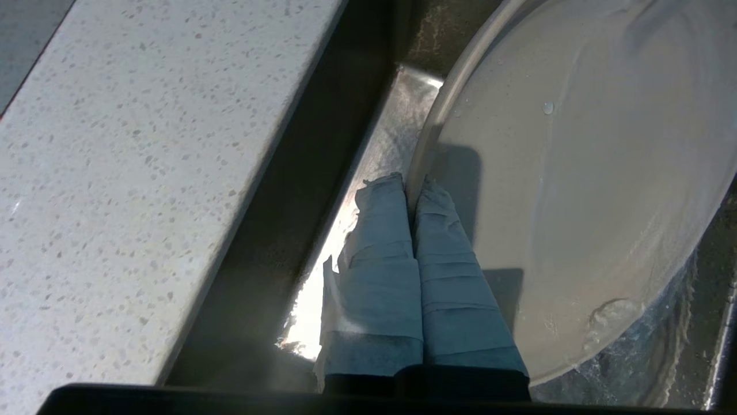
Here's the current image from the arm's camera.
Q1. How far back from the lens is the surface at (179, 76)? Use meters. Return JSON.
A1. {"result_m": 0.224}

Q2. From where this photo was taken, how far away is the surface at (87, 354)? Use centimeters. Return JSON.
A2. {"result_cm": 19.8}

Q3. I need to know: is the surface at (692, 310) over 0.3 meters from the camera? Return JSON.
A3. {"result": true}

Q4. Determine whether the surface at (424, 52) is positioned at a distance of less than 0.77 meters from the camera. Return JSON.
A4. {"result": true}

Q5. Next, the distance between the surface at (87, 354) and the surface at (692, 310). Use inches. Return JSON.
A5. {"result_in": 22.6}

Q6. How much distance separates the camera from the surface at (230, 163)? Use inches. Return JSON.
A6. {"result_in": 8.6}

